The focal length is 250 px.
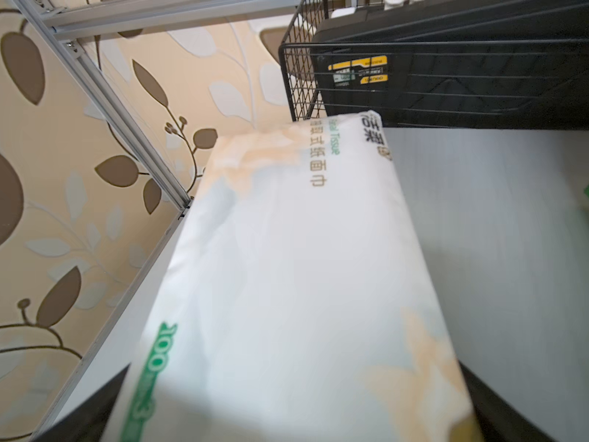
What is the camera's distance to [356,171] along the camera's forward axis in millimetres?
91

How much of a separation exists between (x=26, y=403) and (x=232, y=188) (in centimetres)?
69.2

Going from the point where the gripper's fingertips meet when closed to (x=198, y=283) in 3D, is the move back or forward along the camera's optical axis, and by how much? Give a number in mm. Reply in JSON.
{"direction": "back", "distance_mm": 19}

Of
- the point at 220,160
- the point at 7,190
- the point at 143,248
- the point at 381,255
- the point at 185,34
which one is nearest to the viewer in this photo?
the point at 381,255

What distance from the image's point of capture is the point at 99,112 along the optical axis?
52.2cm

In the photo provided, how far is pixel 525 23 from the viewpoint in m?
0.137

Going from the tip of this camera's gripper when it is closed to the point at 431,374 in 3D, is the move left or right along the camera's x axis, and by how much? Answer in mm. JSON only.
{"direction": "right", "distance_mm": 33}

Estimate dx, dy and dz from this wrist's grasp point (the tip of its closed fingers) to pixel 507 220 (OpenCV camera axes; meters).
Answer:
(0.111, -0.049, 0.034)

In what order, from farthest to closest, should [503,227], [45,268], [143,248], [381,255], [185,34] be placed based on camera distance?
[143,248]
[45,268]
[185,34]
[503,227]
[381,255]

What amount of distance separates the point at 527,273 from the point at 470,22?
0.135 metres

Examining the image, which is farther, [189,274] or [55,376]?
[55,376]

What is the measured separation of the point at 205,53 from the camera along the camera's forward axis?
14.58 inches

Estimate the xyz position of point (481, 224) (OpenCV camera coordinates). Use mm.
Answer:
(96, 2, 131)

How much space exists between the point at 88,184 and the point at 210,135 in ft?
0.989

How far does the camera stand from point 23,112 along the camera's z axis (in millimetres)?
411

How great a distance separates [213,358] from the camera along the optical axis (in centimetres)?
6.4

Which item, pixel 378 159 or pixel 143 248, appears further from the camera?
pixel 143 248

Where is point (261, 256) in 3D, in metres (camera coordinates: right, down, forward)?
(-0.011, 0.011, 0.079)

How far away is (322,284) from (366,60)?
0.169 metres

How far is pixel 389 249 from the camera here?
0.074 m

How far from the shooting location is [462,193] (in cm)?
14.3

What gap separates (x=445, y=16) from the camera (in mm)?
151

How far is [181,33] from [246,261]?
1.377ft

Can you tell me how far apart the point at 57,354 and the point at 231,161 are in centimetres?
67.1

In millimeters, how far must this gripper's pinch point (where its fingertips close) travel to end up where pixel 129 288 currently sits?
687

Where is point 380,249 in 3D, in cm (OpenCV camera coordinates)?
(2.5, 0.8, 7.5)

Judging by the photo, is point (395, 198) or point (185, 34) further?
point (185, 34)
